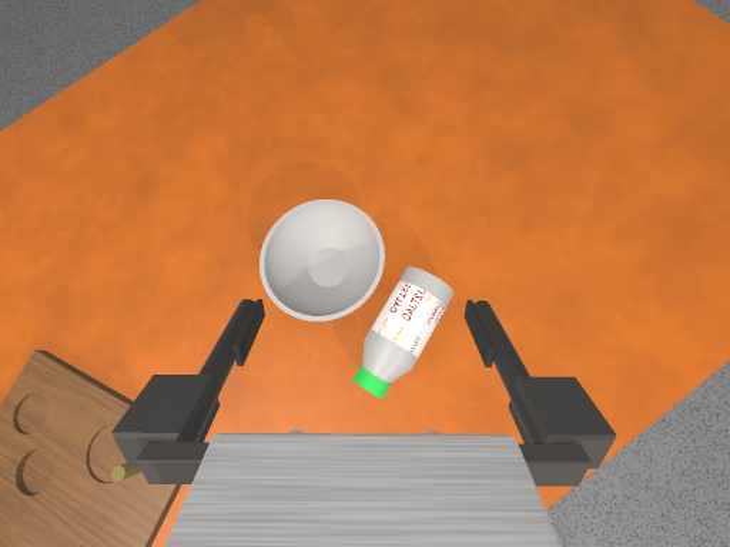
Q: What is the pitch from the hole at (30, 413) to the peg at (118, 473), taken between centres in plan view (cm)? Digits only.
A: 14.4
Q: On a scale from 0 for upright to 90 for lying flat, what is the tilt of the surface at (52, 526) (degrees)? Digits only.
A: 90
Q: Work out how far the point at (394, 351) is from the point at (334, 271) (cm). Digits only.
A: 10.9
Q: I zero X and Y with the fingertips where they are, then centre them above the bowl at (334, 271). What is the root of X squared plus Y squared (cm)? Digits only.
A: 9.0
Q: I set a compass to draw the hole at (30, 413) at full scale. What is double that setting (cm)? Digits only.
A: 3.8
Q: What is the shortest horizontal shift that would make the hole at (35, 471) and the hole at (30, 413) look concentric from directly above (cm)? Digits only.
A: 5.4
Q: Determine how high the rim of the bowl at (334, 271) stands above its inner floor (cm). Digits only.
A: 3.2
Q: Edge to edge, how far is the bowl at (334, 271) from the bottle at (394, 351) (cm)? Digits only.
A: 1.5
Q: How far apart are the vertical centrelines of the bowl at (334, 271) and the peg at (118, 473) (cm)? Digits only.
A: 23.4
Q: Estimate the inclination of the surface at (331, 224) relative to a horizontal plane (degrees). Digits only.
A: 40
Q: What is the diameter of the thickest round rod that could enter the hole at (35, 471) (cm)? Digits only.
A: 4.0
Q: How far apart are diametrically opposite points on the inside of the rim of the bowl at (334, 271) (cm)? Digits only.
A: 10.9
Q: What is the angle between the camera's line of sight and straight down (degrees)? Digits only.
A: 16
